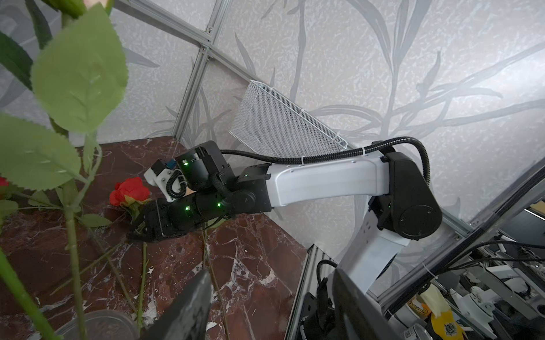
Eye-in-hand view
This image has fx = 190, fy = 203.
Say the depth of the spot at x=176, y=191. Give it in mm.
373
Depth ordering question: the spot at x=65, y=292 in front of the spot at x=81, y=251 relative to the camera? Write 1 for yes and 0 for no.
1
the depth at the spot at x=451, y=323 in mm?
607
how far apart the spot at x=477, y=291 and the spot at x=65, y=292
Give it in mm.
1544
Which lies at the greater depth: the spot at x=459, y=301 or the spot at x=47, y=259?
spot at x=459, y=301
Can you tell if the spot at x=477, y=291 is more than 400 mm away from the camera? Write 1 for yes and 0 for no.
1
Q: distance between the spot at x=459, y=301 and the spot at x=176, y=191 in mm?
1368
